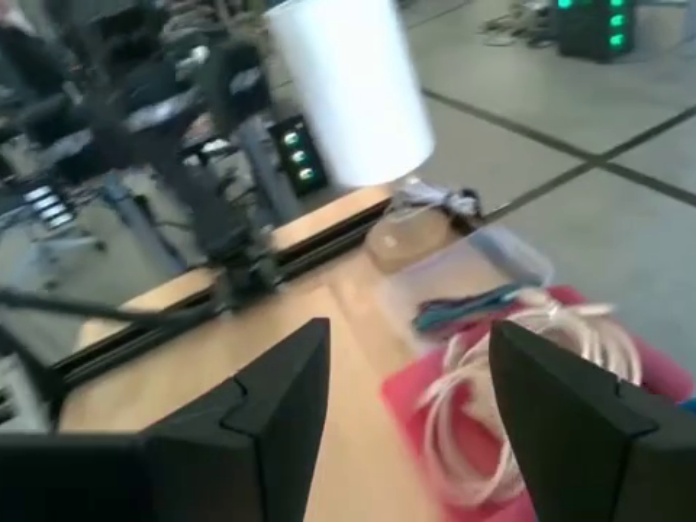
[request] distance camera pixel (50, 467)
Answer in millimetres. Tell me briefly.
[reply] Pixel (50, 467) is at a depth of 36 millimetres.
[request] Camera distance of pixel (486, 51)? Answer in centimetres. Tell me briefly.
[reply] The estimated depth of pixel (486, 51) from the camera is 394 centimetres.
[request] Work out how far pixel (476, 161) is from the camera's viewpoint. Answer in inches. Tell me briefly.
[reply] The distance between the lens and pixel (476, 161) is 102 inches.
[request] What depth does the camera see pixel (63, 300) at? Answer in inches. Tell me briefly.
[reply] The camera is separated from pixel (63, 300) by 29 inches.
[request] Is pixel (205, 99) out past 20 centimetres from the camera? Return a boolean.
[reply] true
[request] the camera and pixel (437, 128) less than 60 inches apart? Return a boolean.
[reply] false
